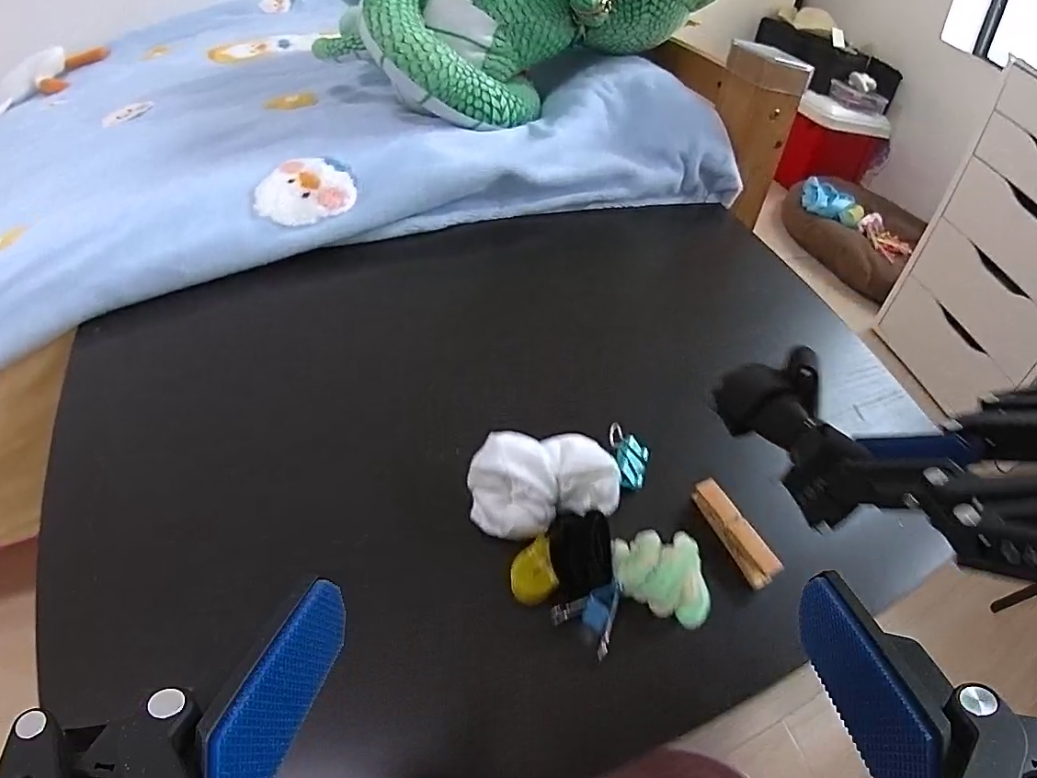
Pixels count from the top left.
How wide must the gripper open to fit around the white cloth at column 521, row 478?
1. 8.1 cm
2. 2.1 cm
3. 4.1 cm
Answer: 3
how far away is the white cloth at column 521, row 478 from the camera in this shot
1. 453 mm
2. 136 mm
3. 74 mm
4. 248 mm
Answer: 4
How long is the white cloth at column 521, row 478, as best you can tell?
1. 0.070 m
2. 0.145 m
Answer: 1
